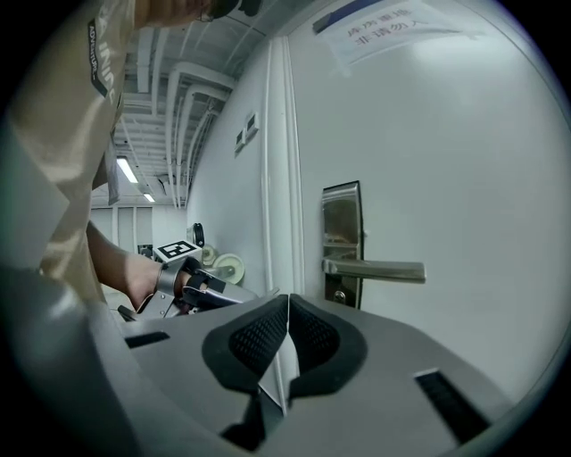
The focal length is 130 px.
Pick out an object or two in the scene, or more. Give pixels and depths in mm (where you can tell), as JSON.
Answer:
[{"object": "paper notice", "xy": [393, 22]}, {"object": "lock plate", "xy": [342, 220], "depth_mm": 215}, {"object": "lever", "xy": [375, 270], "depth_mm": 128}, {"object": "keyhole", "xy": [340, 295], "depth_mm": 215}]

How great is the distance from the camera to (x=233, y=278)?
1.516 feet

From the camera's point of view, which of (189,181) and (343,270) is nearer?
(343,270)

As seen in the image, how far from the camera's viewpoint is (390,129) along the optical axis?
0.491 ft

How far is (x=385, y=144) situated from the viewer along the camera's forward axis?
15.9 centimetres

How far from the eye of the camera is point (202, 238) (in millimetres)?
361

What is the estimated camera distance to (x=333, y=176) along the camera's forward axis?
232 mm

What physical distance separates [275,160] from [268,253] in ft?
0.79

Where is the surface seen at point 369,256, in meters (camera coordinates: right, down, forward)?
(0.126, 0.046, 0.189)

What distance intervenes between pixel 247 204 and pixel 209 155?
3.662 feet

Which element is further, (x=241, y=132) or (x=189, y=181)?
(x=189, y=181)

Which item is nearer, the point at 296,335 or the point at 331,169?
the point at 296,335

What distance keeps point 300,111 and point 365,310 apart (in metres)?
0.46

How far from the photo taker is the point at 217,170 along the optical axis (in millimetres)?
840

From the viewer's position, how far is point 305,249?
28.7cm

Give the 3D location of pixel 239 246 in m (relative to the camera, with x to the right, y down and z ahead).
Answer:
(-0.206, 0.083, 0.540)

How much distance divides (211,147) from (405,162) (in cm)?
148.2

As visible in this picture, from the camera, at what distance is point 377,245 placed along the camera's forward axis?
18.0 cm
